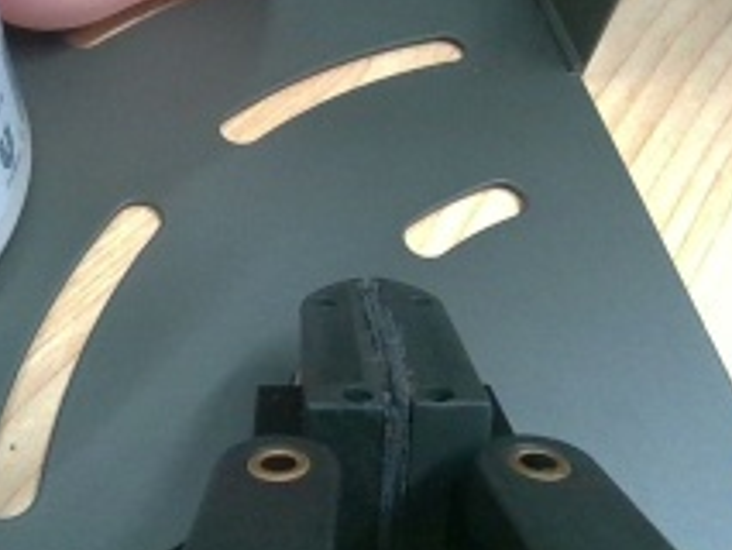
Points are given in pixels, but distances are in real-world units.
From the point at x=692, y=297 to the point at x=445, y=163 it is 50 millimetres.
The camera sees the point at x=60, y=180 at a depth of 128 millimetres.
Between the point at x=60, y=180 and the point at x=228, y=177, the distance is 30 millimetres.
